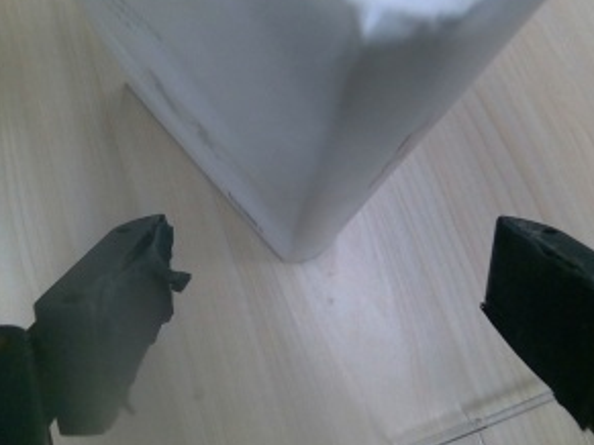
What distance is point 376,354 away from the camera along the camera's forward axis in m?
0.24

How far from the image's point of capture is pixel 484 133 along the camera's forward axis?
27.5 cm

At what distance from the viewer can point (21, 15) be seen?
10.61 inches

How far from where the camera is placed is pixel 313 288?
248 mm

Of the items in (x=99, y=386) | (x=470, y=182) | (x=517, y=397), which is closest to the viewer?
(x=99, y=386)

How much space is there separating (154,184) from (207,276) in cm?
6.2

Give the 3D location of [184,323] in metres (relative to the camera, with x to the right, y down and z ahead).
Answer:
(-0.061, 0.054, 0.239)

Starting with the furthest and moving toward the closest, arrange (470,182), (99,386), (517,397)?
(470,182)
(517,397)
(99,386)

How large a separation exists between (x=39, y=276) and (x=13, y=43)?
0.478ft

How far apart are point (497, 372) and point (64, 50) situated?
0.32 metres

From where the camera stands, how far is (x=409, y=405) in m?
0.24

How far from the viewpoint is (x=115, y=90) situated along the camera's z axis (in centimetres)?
26.4

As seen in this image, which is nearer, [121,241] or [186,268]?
[121,241]

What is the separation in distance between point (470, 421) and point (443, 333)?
47mm

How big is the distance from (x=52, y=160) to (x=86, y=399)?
0.730ft

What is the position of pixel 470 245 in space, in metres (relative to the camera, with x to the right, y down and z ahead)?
(0.101, 0.014, 0.259)

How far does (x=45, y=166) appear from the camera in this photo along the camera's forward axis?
251mm

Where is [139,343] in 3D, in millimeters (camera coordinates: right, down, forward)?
(-29, 22, 81)

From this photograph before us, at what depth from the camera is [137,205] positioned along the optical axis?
25.1 cm

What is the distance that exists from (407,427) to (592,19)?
290 mm

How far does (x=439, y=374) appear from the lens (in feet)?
0.80

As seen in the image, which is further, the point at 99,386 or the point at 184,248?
the point at 184,248

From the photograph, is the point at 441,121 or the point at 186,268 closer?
the point at 186,268
